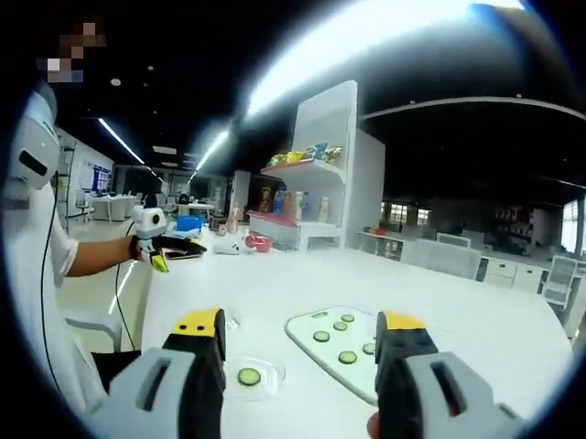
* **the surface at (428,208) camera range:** 3.444 metres.
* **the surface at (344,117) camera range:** 1.267 metres.
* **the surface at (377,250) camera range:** 2.827 metres.
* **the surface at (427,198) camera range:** 3.406 metres.
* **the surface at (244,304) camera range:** 0.419 metres.
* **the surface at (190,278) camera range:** 0.488 metres.
